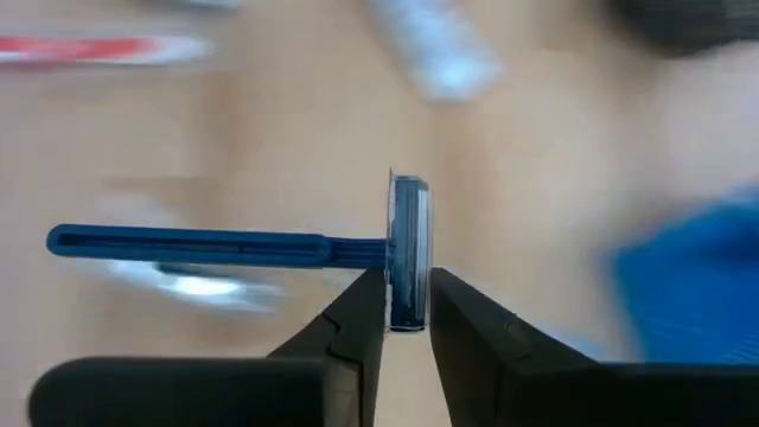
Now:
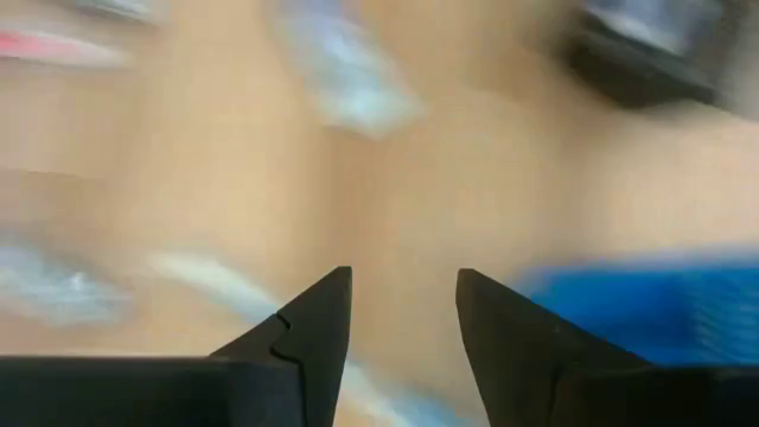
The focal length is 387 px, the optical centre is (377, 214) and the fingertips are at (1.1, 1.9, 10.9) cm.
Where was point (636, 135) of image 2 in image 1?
[682, 82]
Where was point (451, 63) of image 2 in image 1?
[517, 24]
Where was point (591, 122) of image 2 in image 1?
[643, 73]
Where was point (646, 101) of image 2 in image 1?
[687, 48]
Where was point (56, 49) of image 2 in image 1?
[144, 47]
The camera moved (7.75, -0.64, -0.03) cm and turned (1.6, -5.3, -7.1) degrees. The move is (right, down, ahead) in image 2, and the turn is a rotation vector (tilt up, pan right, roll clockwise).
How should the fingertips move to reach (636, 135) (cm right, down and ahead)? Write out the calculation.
Match in image 1: (682, 82)
Lens distortion: small
Without the rotation = (682, 82) rotated by (-1.6, 5.3, 7.1) degrees = (757, 127)
Parallax in x = 757 − 636 = 121 px
Pixels from centre = 757 − 377 = 380 px
Depth = (focal length × move right − pixels from centre × move ahead) / parallax = (387 × 7.75 − 380 × (-0.03)) / 121 = (2999.25 − (-11.4)) / 121 = 3010.65 / 121 = 24.9 cm
Right of the camera ≈ 16.9 cm
Down from the camera ≈ -5.2 cm
Offset = (right, down, depth) − fingertips = (16.9, -5.2, 24.9) − (1.1, 1.9, 10.9) = (15.8, -7.1, 14.0) cm
Between the fingers? no
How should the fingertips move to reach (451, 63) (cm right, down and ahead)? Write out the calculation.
Match in image 1: (517, 24)
Lens distortion: small
Without the rotation = (517, 24) rotated by (-1.6, 5.3, 7.1) degrees = (580, 51)
Parallax in x = 580 − 451 = 129 px
Pixels from centre = 580 − 377 = 203 px
Depth = (focal length × move right − pixels from centre × move ahead) / parallax = (387 × 7.75 − 203 × (-0.03)) / 129 = (2999.25 − (-6.09)) / 129 = 3005.34 / 129 = 23.3 cm
Right of the camera = (x − centre x) × depth / focal length = (451 − 377) × 23.3 / 387 = 4.5 cm
Down from the camera = (y − centre y) × depth / focal length = (63 − 214) × 23.3 / 387 = -9.1 cm
Offset = (right, down, depth) − fingertips = (4.5, -9.1, 23.3) − (1.1, 1.9, 10.9) = (3.4, -11.0, 12.4) cm
Between the fingers? no
